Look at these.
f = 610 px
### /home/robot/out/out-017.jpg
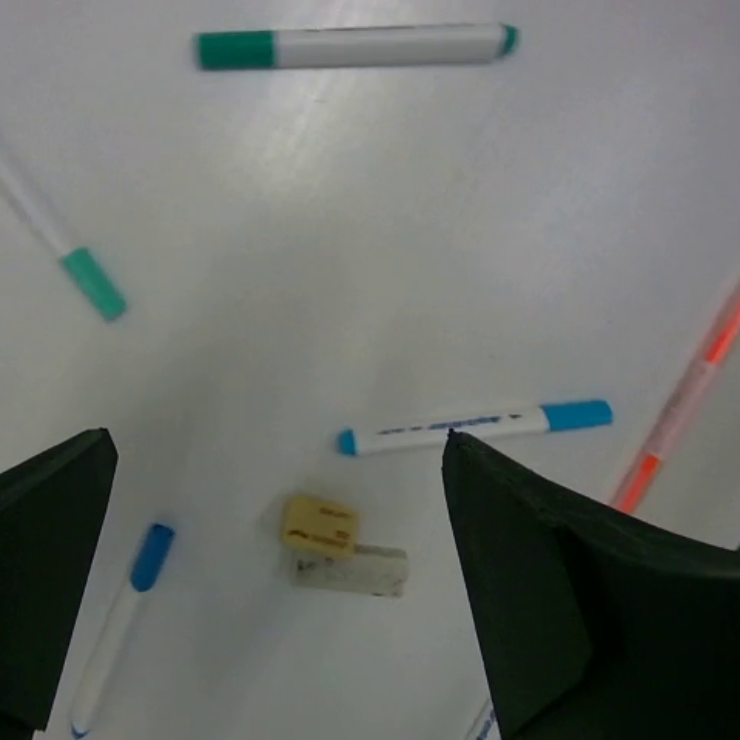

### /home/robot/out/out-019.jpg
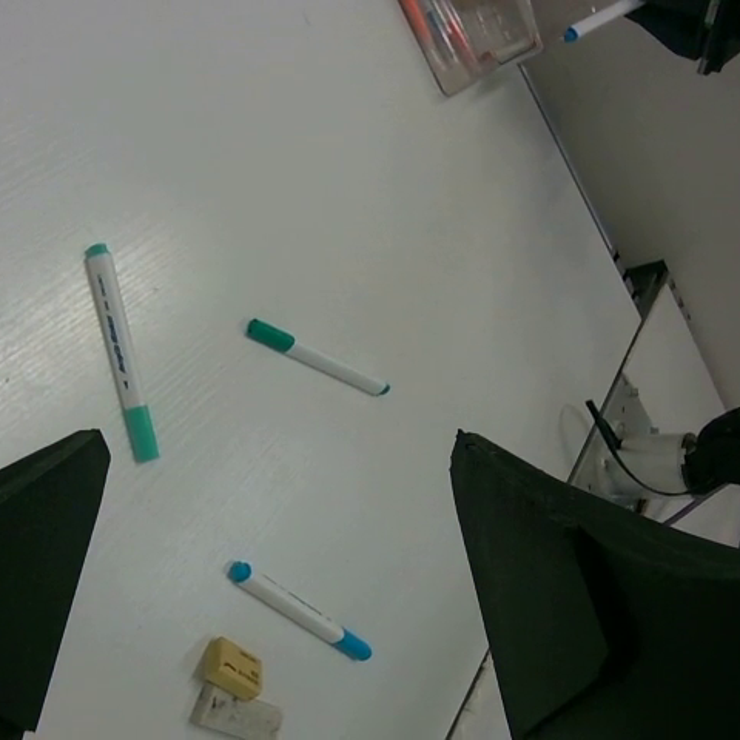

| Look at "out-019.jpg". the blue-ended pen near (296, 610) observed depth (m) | 0.378 |
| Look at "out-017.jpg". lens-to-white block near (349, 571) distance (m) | 0.280 |
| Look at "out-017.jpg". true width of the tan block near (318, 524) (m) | 0.024 |
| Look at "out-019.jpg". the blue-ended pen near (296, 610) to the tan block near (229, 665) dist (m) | 0.060 |
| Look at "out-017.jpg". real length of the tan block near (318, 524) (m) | 0.033 |
